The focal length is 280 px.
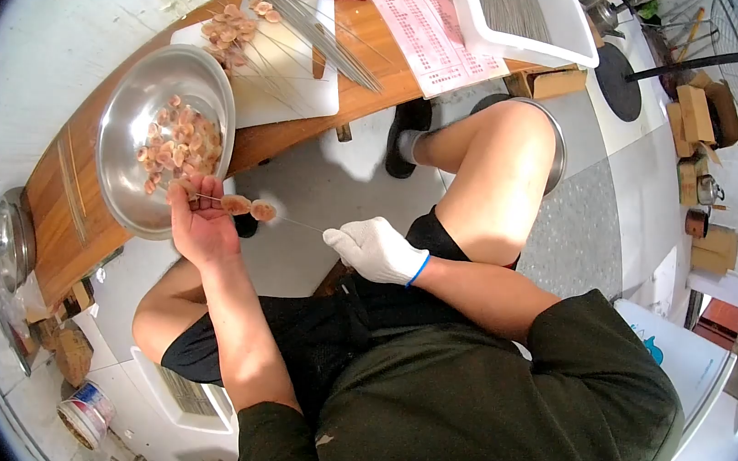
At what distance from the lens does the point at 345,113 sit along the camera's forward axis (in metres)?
0.46

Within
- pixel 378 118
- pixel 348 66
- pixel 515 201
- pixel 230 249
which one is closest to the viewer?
pixel 230 249

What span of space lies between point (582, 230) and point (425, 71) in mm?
895

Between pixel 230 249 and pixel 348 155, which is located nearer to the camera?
pixel 230 249

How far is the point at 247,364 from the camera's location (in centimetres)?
29.0

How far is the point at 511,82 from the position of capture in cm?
73.6

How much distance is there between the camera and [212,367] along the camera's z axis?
35.5 centimetres

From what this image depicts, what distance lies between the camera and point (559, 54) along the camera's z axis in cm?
35.2

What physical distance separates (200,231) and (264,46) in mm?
368

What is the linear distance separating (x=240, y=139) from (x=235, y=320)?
0.33 meters

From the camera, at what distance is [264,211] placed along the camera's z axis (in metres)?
0.33

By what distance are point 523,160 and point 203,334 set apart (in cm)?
53.3

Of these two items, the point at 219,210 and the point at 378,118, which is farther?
the point at 378,118

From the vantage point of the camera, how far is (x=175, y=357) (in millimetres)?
331

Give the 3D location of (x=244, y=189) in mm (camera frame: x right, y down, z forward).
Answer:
(-375, -119, 780)

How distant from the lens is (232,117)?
0.35 metres

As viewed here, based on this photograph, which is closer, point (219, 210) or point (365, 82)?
point (219, 210)

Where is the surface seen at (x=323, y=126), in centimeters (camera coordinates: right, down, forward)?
(-8.2, -18.2, 46.7)

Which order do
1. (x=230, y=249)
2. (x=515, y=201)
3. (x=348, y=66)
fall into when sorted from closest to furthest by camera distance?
(x=230, y=249)
(x=515, y=201)
(x=348, y=66)

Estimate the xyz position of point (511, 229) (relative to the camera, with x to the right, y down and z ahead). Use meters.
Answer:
(0.200, -0.001, 0.359)

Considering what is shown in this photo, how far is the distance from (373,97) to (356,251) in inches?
10.96

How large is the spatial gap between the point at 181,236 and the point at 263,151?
0.25 metres

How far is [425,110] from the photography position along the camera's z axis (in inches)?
28.96
